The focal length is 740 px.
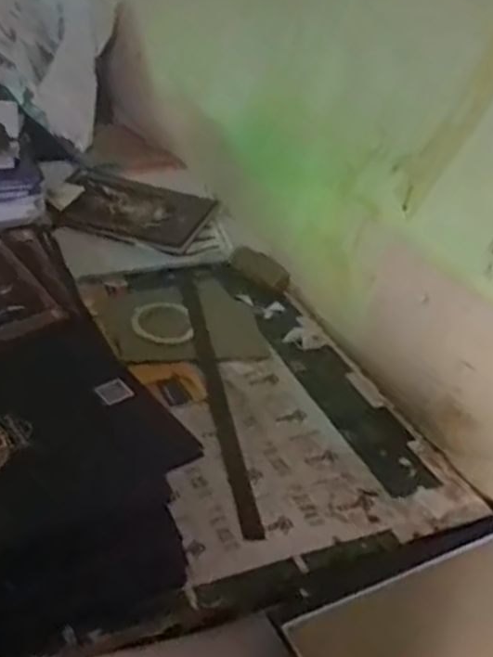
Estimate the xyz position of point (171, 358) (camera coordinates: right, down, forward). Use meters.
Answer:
(-0.109, 0.042, 1.057)

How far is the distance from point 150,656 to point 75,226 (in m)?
0.78

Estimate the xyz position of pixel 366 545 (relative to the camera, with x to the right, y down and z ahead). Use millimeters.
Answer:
(128, 234, 841)

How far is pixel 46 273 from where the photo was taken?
34.01 inches

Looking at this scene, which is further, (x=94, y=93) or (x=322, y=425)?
(x=94, y=93)

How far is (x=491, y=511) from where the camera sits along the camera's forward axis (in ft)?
2.98

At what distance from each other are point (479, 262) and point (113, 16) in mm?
1200

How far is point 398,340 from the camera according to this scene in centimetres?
102.9

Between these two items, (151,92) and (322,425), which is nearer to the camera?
(322,425)

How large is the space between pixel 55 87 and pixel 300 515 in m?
1.19

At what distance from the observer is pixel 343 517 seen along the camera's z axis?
866mm

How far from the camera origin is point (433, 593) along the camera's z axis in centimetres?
76.9

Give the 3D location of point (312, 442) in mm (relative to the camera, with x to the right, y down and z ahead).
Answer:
(81, 142, 957)

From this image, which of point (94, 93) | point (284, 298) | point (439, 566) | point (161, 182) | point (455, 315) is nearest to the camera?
point (439, 566)

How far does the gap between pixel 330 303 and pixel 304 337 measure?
7.3 cm

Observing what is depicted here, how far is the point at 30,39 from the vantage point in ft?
5.35

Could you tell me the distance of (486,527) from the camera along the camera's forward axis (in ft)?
2.82

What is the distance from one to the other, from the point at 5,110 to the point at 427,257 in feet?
2.77

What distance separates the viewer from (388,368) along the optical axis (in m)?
1.06

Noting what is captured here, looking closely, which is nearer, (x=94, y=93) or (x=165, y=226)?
(x=165, y=226)

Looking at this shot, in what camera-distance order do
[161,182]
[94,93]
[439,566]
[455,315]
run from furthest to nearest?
1. [94,93]
2. [161,182]
3. [455,315]
4. [439,566]

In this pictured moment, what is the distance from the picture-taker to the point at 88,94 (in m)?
1.65

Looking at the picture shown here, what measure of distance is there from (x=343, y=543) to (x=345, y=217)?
471 millimetres
